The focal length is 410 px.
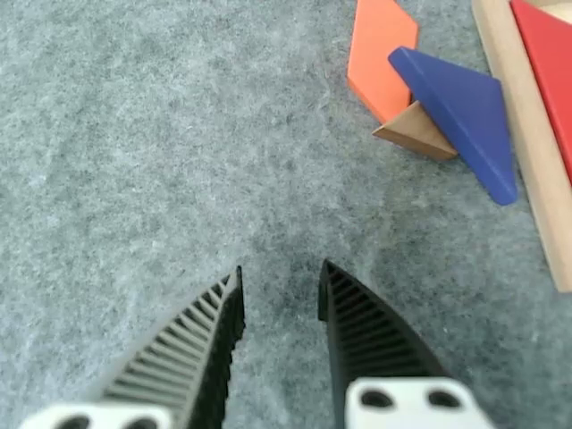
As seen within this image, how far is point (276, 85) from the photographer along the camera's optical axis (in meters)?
0.154

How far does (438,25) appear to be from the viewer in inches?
6.11

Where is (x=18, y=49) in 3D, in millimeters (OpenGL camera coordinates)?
(-111, 69, -175)

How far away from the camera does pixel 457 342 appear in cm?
13.7

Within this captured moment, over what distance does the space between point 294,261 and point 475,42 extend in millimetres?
106

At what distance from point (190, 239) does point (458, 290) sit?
97 millimetres

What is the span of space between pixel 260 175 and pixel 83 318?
0.277ft

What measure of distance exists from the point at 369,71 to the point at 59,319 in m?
0.149

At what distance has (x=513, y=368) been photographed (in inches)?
5.24

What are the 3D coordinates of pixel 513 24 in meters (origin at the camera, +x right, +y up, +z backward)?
(0.088, 0.069, -0.151)

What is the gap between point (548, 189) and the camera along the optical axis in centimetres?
13.9

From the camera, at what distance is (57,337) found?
151 mm

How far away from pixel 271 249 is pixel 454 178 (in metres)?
0.071

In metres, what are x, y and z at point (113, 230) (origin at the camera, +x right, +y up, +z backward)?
(-0.062, -0.008, -0.155)

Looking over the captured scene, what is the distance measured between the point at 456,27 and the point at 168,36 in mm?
111

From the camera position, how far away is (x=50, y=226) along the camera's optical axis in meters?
0.156

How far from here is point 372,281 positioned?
0.478 feet

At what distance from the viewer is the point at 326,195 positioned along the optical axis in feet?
0.482
